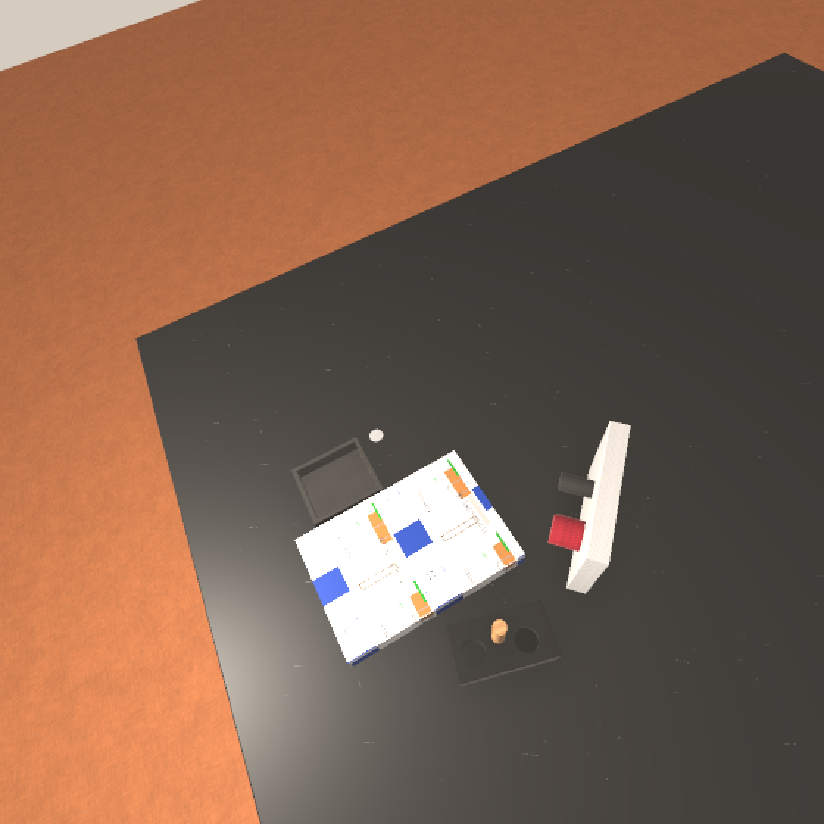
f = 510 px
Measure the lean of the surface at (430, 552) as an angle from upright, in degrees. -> 90
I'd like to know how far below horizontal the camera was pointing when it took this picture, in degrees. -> 58
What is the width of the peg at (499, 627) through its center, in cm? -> 1.3
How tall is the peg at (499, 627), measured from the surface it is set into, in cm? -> 6.1
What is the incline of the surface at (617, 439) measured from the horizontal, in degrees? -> 0
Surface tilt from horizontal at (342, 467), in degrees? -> 1
